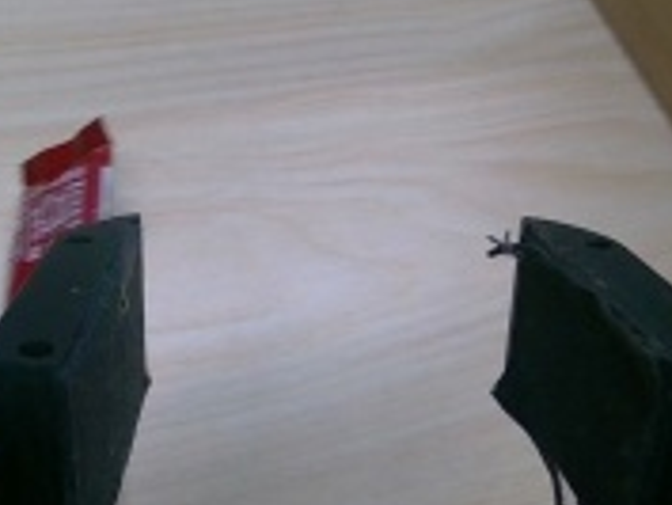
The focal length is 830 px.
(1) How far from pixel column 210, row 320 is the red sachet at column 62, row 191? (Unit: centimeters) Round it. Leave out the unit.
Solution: 4
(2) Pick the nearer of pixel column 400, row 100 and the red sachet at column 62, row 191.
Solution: red sachet at column 62, row 191
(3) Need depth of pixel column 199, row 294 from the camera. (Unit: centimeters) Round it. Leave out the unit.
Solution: 17
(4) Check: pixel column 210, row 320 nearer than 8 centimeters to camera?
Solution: No.
